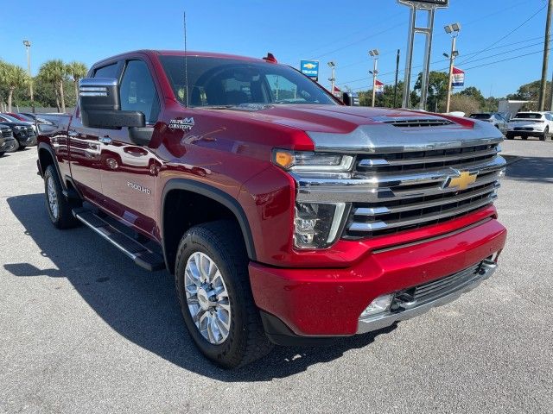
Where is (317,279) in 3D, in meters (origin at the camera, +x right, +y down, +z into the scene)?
(0.19, 0.33, 2.06)

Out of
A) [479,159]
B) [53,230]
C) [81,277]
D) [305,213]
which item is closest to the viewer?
[305,213]

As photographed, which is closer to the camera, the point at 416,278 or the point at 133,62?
the point at 416,278

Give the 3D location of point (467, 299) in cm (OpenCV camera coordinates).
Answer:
(155, 75, 360)

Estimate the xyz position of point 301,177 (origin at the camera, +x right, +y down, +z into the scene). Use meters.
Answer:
(0.12, -0.14, 2.03)

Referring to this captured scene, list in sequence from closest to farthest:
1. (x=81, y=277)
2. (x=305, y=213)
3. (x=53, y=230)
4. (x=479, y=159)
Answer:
(x=305, y=213) → (x=479, y=159) → (x=81, y=277) → (x=53, y=230)

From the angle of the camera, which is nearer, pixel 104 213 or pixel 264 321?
pixel 264 321

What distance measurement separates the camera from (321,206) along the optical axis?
2.05 metres

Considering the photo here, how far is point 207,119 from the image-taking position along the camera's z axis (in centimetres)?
263

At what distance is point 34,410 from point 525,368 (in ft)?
9.07

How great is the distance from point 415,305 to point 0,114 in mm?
22432

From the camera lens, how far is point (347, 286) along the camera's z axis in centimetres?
206

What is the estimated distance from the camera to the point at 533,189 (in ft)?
27.9

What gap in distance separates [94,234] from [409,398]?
14.5ft

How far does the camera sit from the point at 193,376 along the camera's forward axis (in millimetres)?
2604

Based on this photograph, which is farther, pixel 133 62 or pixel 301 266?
pixel 133 62

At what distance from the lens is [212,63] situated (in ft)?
11.8

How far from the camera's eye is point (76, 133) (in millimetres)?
4594

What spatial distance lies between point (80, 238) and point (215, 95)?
304 cm

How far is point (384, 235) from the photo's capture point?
2.22m

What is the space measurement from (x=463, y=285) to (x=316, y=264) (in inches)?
41.3

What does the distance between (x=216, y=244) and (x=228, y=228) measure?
15 centimetres

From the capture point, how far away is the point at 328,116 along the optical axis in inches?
96.3
